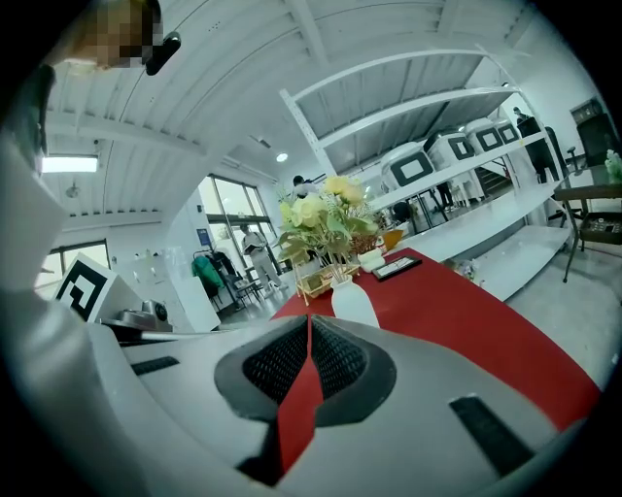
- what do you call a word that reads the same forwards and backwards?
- it's called a palindrome.
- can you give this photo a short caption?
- flowers on a red-covered table
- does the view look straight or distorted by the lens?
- distorted, with a fisheye look and dark corners
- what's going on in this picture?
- a gripper is pointed at a white vase of pale yellow flowers on a red-covered table, with white shelves and a few people in the background of a bright room.
- Estimate depth: the spot at pixel column 394, row 285. Give it in m. Answer in a sentence.
- I'd say 0.36 metres.
- Next: the spot at pixel column 213, row 189 or the spot at pixel column 251, row 300, which is closer to the camera? Answer in a sentence.
- The spot at pixel column 251, row 300 is nearer the lens.
- What's farther from the viewpoint: the vase at pixel column 353, row 303 or the spot at pixel column 263, row 146? Answer in a sentence.
- The spot at pixel column 263, row 146, it's more distant.
